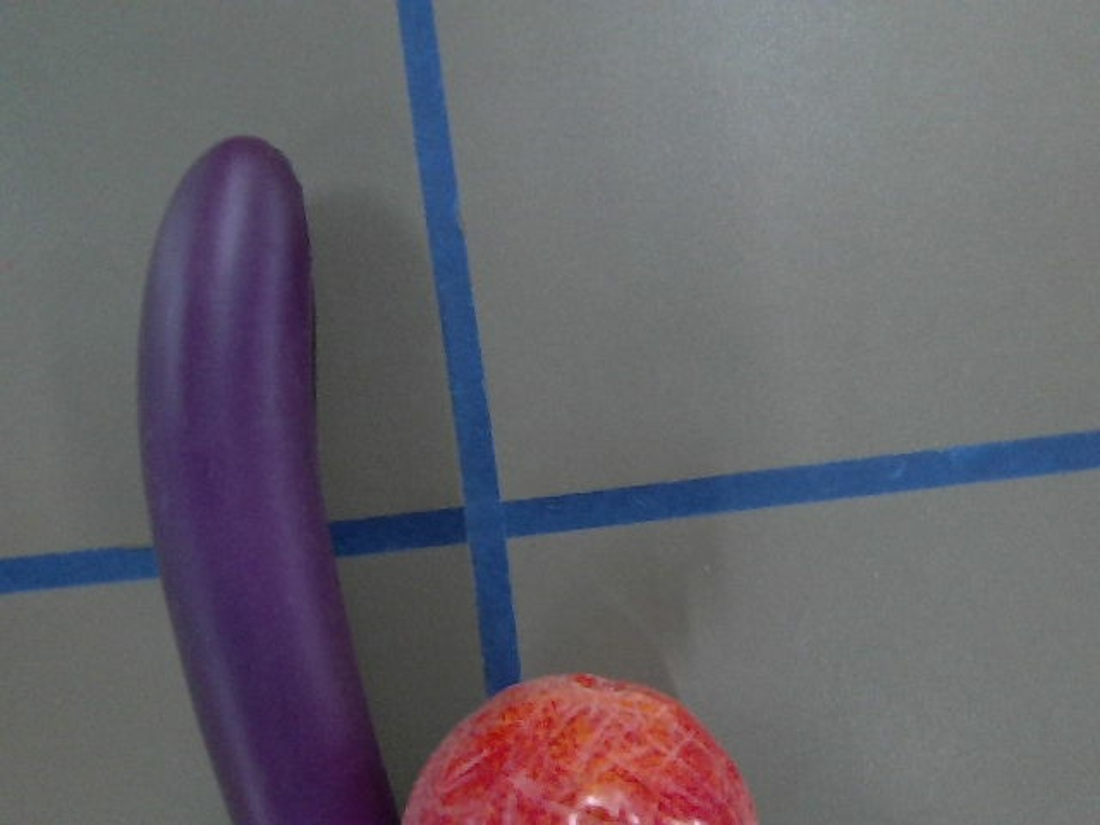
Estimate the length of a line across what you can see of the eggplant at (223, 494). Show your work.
Physical size: about 3.9 cm
Endpoints: (149, 505), (319, 480)
Apparent size = sqrt((319 - 149)^2 + (505 - 480)^2) = 172 px
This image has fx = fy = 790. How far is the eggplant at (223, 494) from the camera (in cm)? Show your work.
Depth = focal length * physical size / apparent size = 790 * 3.9 / 172 = 17.9 cm
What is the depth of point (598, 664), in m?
0.213
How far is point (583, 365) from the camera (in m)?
0.216
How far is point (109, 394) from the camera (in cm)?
22.5
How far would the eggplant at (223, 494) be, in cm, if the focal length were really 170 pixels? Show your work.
Depth = focal length * physical size / apparent size = 170 * 3.9 / 172 = 3.9 cm
